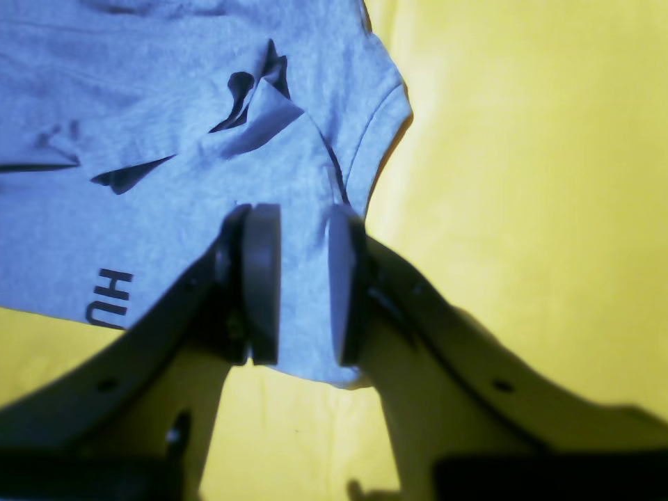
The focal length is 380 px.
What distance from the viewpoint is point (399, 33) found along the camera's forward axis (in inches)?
10.95

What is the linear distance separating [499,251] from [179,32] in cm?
30.8

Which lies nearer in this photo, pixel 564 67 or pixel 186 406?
pixel 186 406

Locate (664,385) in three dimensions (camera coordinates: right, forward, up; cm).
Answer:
(16.1, 20.0, -6.7)

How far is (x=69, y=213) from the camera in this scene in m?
0.294

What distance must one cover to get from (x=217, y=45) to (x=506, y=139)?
0.761ft

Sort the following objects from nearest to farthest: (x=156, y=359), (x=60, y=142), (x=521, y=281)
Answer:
(x=156, y=359), (x=521, y=281), (x=60, y=142)

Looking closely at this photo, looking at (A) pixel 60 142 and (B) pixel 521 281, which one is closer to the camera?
(B) pixel 521 281

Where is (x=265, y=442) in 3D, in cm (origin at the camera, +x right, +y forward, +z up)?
(-4.2, 22.8, -11.6)

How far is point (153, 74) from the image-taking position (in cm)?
31.1

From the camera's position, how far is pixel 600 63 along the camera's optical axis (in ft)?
0.806

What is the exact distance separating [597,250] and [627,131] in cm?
7.4

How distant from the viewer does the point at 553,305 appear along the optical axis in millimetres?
218

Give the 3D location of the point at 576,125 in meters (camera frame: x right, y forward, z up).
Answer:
(0.143, 0.240, 0.074)

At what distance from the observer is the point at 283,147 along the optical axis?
0.266 metres

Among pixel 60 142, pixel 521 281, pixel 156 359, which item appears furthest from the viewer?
pixel 60 142

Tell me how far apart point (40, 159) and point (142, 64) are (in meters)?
0.123

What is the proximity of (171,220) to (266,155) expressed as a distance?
0.281 feet

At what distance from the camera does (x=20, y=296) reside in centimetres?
28.3

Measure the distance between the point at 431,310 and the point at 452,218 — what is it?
17.2 cm

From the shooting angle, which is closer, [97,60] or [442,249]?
[442,249]

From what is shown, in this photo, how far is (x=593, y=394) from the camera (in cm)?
20.5

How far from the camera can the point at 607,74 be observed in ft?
0.799
